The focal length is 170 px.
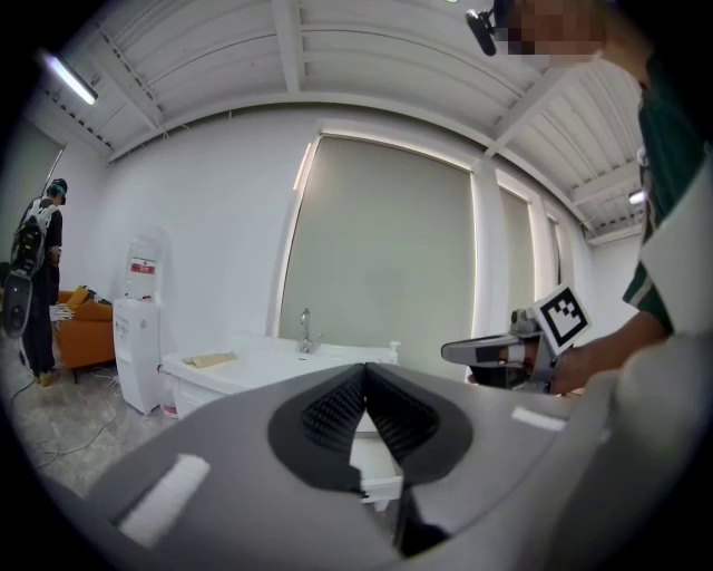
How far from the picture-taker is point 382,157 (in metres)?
1.282

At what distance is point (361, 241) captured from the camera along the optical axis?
3.895 feet

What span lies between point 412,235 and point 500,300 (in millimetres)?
896

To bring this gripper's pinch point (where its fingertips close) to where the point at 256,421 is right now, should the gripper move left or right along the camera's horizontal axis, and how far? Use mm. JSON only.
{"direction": "left", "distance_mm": 46}

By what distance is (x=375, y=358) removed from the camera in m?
0.946

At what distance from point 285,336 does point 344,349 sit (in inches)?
17.16

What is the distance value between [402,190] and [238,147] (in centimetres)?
143.5

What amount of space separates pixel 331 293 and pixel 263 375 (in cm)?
64.3

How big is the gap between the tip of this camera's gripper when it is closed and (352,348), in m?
0.922

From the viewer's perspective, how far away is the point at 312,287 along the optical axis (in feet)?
3.679

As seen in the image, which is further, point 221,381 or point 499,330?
point 499,330

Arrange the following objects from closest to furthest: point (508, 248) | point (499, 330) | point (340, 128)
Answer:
point (499, 330), point (340, 128), point (508, 248)

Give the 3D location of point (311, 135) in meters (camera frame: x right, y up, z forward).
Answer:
(-0.385, 1.199, 1.065)

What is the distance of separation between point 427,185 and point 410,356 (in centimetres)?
143.4

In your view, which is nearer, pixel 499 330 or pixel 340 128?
pixel 499 330

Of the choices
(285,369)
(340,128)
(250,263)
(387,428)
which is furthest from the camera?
(340,128)

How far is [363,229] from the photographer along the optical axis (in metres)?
1.197

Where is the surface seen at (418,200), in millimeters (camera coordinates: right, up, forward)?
(495, 701, 1277)

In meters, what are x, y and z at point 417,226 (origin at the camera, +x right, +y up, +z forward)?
(0.459, 0.451, 1.252)

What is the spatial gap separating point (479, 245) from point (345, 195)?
4.023 feet

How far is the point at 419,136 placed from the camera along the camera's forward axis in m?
1.163

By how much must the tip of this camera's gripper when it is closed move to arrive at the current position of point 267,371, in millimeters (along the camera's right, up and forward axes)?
(-483, -406, 644)

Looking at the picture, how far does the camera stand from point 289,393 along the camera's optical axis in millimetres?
67

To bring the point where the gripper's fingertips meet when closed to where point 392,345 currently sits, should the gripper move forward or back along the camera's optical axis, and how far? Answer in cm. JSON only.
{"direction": "forward", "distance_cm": 61.6}

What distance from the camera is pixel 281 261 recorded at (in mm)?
1054

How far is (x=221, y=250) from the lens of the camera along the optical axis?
0.908 meters

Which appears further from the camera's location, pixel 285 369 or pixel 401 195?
pixel 401 195
